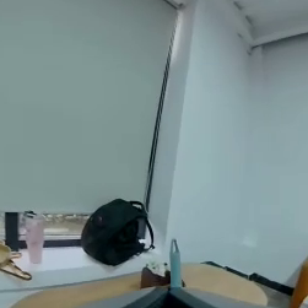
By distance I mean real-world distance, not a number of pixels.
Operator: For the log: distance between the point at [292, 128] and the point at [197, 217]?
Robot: Roughly 1.30 metres
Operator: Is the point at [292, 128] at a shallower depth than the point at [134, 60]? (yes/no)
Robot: No
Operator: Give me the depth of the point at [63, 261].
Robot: Roughly 0.83 metres
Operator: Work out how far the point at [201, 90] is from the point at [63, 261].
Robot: Roughly 1.51 metres
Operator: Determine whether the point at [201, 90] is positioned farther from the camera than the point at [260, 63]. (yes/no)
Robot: No
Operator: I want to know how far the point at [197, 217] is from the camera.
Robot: Roughly 1.34 metres
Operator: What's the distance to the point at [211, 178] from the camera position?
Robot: Roughly 1.46 metres
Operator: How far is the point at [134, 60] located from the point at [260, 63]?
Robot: Roughly 1.52 metres
